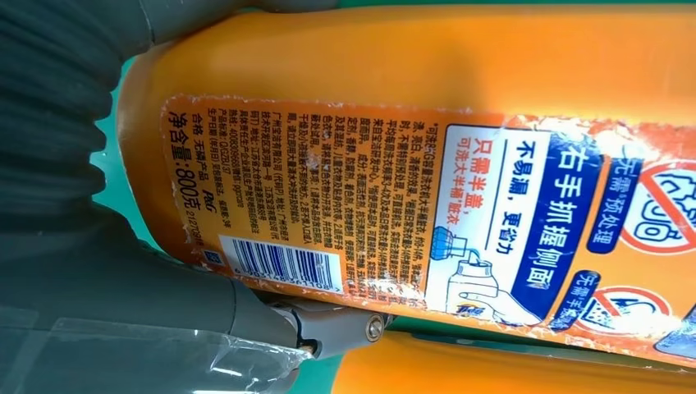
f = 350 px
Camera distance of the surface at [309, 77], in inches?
Estimated at 3.0 inches.

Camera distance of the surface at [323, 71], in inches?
Estimated at 3.0 inches.

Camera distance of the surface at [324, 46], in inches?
Estimated at 3.0 inches.

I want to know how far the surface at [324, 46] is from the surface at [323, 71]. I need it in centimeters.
approx 0.6 centimeters

